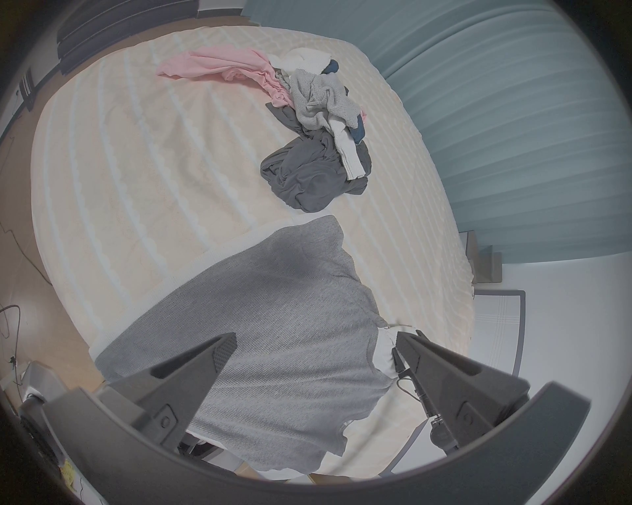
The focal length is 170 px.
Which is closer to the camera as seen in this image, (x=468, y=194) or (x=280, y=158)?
(x=280, y=158)

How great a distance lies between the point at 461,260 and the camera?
90.0 centimetres

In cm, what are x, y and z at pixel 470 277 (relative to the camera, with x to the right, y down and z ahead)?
(103.9, 17.0, 88.0)

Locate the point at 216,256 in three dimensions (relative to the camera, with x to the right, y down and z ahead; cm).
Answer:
(-15.1, 0.6, 24.1)

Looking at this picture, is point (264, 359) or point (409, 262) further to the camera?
point (409, 262)

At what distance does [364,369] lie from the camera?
359mm

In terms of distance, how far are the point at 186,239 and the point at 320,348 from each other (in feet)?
1.004

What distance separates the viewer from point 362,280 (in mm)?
396

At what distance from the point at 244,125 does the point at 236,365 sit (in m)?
0.440

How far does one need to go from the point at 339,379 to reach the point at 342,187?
0.423 metres

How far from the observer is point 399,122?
2.100 feet

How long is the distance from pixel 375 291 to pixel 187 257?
0.409m

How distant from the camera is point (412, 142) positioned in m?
0.678

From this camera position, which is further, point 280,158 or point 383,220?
point 383,220

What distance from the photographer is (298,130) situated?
1.084ft

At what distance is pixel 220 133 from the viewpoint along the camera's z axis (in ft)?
0.830

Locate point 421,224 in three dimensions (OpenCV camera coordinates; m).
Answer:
(0.418, -0.109, 0.600)

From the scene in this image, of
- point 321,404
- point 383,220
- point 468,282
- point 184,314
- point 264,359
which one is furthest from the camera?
point 468,282

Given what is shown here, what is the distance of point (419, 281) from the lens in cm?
55.1

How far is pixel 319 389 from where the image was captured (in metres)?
0.298

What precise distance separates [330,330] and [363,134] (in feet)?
1.380

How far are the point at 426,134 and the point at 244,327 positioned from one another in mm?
1415

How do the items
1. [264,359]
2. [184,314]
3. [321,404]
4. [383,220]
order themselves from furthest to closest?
[383,220], [321,404], [264,359], [184,314]
